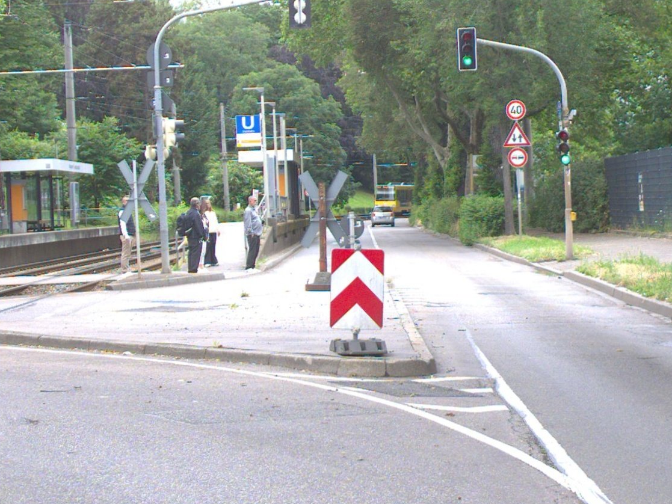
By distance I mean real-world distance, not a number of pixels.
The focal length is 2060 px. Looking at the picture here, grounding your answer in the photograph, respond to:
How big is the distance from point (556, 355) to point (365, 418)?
659 centimetres

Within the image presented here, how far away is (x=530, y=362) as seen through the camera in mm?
20418

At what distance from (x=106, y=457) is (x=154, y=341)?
8556 mm

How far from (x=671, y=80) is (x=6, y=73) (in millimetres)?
26921

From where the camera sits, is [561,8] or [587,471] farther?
[561,8]

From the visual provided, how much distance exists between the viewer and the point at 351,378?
18767 millimetres

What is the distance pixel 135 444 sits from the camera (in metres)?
13.3

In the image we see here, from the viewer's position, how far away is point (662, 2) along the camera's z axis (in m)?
75.8

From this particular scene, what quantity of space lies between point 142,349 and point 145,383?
3.41 m

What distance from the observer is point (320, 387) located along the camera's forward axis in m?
17.2

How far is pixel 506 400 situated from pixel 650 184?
50.6 meters

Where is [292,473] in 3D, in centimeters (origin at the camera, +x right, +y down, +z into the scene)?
(-26, 128, 1198)

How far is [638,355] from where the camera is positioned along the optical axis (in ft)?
69.0

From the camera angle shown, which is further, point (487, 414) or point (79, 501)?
point (487, 414)

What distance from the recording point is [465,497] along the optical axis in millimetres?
11028

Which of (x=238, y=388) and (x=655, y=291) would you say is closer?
(x=238, y=388)

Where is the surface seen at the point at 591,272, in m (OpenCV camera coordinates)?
(4.99, 0.39, 40.23)

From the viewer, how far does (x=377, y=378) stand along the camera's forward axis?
18494mm

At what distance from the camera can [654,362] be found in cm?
2025

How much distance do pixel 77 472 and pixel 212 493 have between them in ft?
4.03

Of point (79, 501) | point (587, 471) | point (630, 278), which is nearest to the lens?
point (79, 501)

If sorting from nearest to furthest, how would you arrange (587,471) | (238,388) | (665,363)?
(587,471), (238,388), (665,363)

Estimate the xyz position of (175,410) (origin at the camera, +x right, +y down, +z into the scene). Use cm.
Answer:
(-120, 118, 1547)
